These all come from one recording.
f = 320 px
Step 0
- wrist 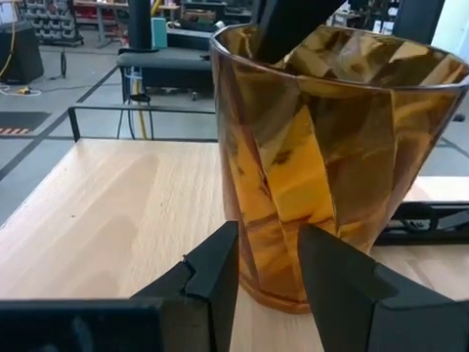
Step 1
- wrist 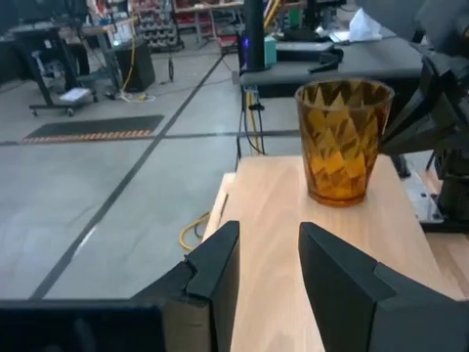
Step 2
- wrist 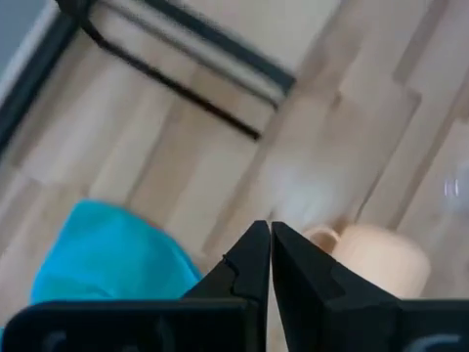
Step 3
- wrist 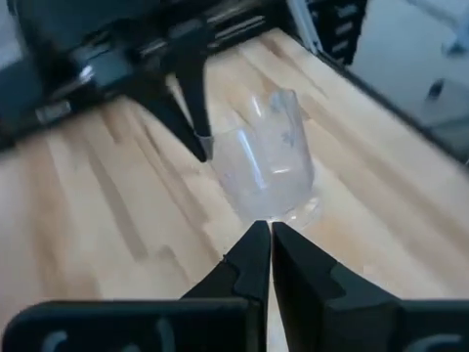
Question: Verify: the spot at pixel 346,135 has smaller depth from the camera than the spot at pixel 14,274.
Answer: no

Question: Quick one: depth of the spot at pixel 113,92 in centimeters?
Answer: 18.3

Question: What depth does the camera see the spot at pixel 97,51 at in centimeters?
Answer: 17.7

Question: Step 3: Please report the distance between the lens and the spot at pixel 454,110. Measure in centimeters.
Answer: 149.4

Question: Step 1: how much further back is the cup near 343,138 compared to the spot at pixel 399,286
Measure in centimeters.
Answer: 22.2

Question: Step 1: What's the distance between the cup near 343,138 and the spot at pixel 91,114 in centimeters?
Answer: 377.7

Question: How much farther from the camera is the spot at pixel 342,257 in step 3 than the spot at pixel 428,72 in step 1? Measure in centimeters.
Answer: 10.4

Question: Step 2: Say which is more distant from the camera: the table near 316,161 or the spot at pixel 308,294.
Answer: table near 316,161

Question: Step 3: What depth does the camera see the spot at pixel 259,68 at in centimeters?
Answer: 54.1

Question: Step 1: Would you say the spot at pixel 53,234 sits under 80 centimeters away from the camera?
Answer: no

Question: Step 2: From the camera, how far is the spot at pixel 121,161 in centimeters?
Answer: 33.9

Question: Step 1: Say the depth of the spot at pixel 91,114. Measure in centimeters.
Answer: 358.9

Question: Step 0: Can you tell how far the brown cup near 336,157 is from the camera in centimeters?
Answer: 9.7

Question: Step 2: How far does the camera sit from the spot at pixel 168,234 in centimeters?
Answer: 33.7

